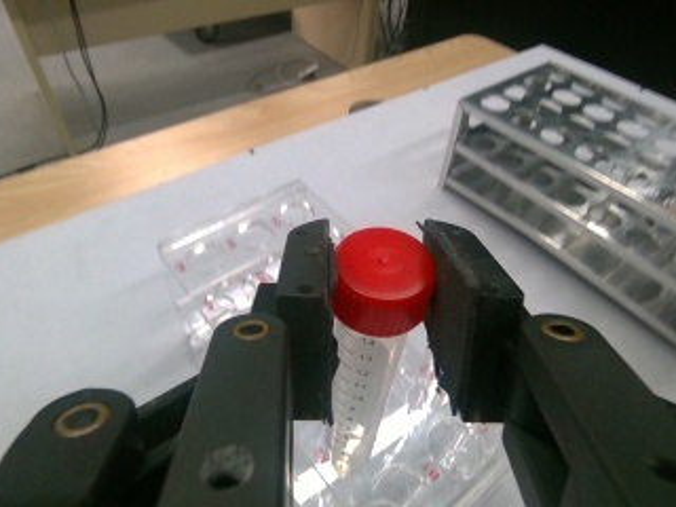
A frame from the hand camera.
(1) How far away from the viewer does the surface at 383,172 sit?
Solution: It's 362 mm away.
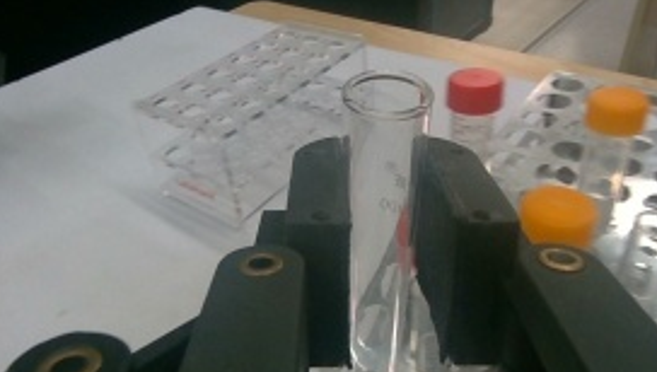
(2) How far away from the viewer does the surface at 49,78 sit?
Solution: It's 553 mm away.
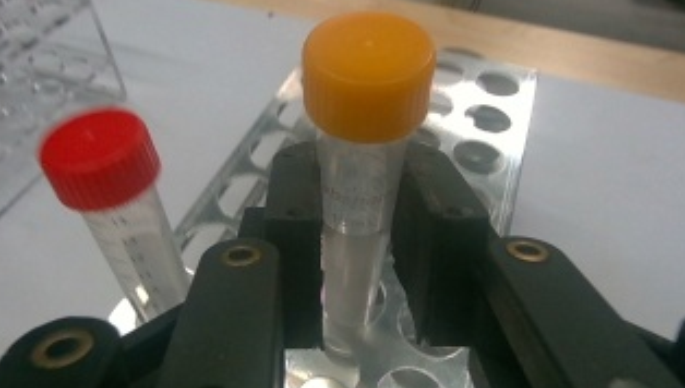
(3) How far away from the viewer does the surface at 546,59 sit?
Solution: It's 383 mm away.
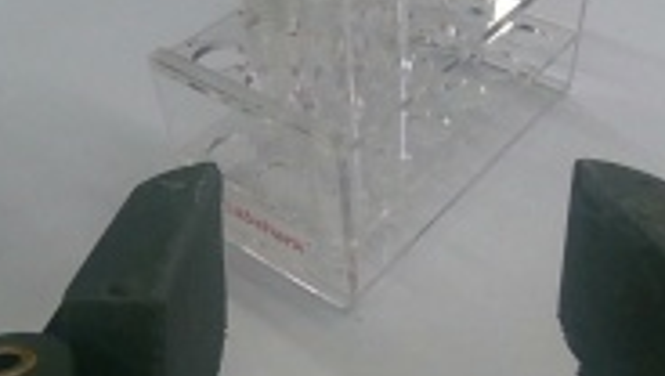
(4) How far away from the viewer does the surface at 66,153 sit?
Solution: It's 337 mm away.
